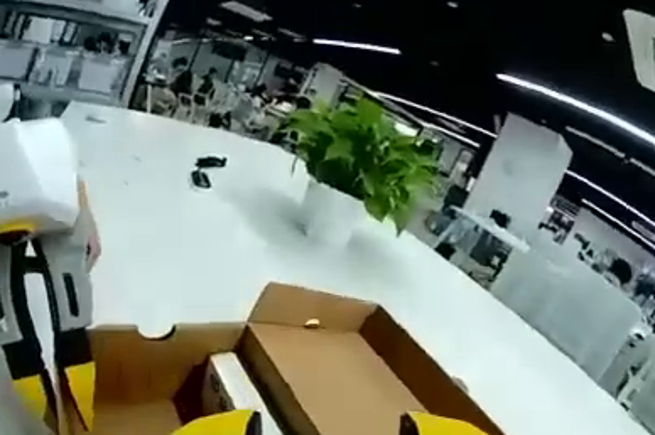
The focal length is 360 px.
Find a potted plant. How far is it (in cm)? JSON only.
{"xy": [370, 167], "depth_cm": 70.8}
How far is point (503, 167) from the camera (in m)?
5.062
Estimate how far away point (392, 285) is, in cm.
76.1
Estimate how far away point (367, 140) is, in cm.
69.5
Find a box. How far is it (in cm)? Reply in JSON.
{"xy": [336, 370], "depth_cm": 29.2}
